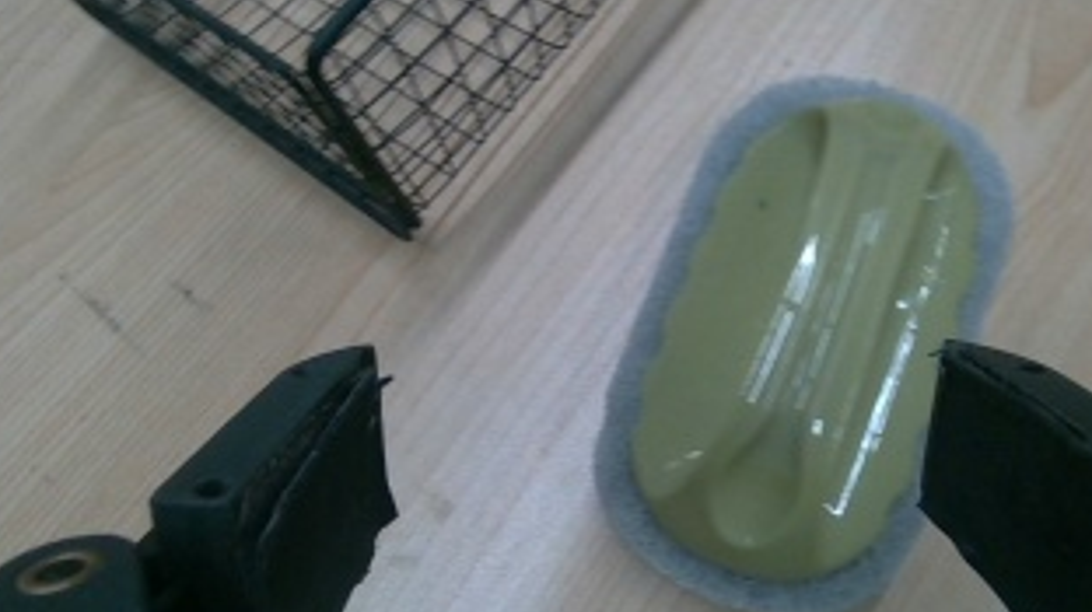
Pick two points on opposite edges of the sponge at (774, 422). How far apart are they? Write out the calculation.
Real span ≈ 13.3 cm
Edges: (718, 604), (879, 90)
Span in the image = √((879 - 718)² + (604 - 90)²) = 539 px
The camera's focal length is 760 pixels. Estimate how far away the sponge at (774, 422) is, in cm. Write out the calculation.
Distance = focal length · real span / span in the image = 760 · 13.3 / 539 = 18.8 cm
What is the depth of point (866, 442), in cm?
16.6
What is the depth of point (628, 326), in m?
0.210
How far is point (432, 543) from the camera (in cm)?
19.9
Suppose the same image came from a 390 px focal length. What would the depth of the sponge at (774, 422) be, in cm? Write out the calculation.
Distance = focal length · real span / span in the image = 390 · 13.3 / 539 = 9.6 cm
